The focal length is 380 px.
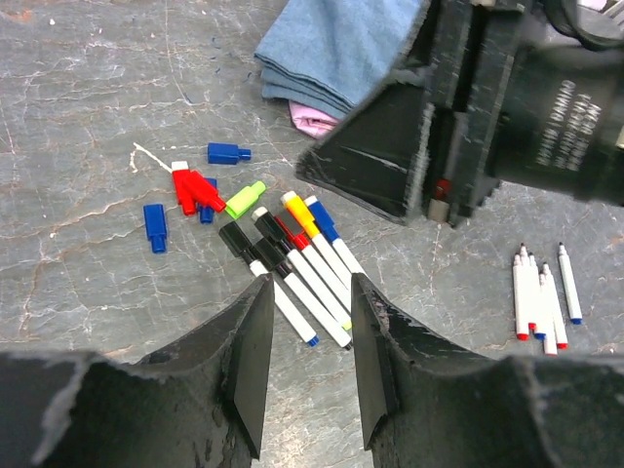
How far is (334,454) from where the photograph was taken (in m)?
0.255

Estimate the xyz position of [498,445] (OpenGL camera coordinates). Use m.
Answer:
(0.018, -0.021, -0.037)

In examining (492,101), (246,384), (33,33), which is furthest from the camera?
(33,33)

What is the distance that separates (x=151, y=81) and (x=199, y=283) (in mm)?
172

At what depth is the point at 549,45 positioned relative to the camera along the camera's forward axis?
0.141 meters

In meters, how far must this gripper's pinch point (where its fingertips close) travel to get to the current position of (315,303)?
0.134

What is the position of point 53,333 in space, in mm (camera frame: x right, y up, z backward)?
(-158, -60, -224)

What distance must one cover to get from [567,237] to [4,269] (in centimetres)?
50.4

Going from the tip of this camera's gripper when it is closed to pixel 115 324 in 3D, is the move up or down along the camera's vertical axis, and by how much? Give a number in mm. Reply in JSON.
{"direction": "down", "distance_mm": 38}

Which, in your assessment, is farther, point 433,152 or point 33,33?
point 33,33

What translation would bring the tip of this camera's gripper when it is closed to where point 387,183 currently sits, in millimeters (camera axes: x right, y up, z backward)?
(35, 43, -31)

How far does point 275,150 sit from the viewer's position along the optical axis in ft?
1.065

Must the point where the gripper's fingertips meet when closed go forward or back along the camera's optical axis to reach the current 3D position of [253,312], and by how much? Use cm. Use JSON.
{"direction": "back", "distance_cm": 4.5}

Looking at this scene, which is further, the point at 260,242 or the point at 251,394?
the point at 260,242

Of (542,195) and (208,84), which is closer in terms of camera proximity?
(208,84)

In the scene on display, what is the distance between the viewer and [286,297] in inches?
10.78

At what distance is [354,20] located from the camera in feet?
1.090

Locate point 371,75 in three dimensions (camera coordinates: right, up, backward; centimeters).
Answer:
(4.7, 13.9, -33.4)

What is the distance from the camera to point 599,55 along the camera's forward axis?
0.437ft

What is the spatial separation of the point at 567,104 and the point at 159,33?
32.4cm

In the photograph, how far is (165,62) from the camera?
12.50 inches

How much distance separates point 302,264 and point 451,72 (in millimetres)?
179

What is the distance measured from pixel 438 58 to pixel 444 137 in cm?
3.1

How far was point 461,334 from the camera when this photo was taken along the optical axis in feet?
1.063

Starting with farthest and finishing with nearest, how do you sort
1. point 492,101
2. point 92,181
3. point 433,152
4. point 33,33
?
point 33,33
point 92,181
point 433,152
point 492,101

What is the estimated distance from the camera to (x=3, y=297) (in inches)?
8.75

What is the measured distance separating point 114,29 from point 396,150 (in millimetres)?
279
